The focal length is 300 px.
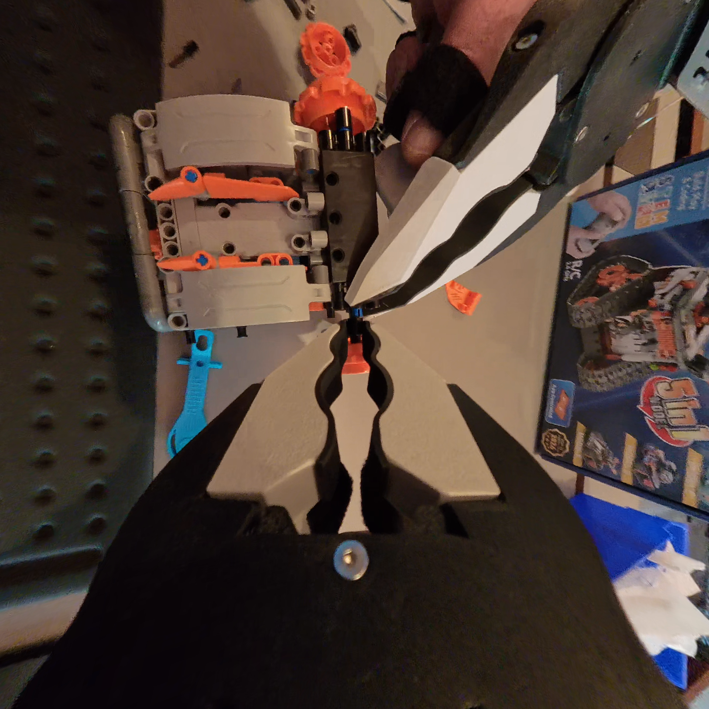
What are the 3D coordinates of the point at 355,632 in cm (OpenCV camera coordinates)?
(0.0, 3.9, 4.2)

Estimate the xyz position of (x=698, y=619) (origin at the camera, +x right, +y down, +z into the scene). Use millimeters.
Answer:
(276, 212, 238)

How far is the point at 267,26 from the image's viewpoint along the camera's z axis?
220 mm

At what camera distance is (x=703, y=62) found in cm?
11.2

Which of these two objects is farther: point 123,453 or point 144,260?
point 123,453

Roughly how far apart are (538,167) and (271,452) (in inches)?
6.49

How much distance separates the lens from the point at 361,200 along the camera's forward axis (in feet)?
0.431

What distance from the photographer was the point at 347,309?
5.58 inches

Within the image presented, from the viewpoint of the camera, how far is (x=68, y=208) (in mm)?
167

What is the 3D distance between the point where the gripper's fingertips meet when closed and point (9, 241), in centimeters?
18.9

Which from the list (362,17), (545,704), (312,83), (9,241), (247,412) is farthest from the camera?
(362,17)

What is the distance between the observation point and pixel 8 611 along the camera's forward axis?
18.1cm

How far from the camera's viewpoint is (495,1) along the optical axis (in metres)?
0.102

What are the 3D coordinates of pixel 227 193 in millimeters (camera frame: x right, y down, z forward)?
(-53, -67, 123)

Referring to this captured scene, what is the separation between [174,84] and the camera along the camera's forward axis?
0.199m

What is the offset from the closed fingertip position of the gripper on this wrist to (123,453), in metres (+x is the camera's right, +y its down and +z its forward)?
(-0.145, 0.077, 0.033)

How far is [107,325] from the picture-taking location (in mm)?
178

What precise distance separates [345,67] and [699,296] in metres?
0.357

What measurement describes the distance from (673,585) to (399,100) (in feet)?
1.470

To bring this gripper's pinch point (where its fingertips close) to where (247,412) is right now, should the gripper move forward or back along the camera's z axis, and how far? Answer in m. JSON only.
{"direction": "back", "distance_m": 0.069}

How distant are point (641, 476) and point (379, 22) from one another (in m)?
0.472

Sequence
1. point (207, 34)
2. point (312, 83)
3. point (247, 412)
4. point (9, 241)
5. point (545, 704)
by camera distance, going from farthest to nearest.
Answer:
point (207, 34)
point (9, 241)
point (312, 83)
point (247, 412)
point (545, 704)

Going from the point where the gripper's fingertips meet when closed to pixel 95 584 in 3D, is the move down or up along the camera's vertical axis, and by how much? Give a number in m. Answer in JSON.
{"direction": "down", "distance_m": 0.053}

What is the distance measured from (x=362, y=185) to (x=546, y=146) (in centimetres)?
8.3

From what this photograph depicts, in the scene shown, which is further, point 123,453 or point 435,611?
point 123,453

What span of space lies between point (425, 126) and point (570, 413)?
1.151 ft

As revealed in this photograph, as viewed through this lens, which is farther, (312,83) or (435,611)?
(312,83)
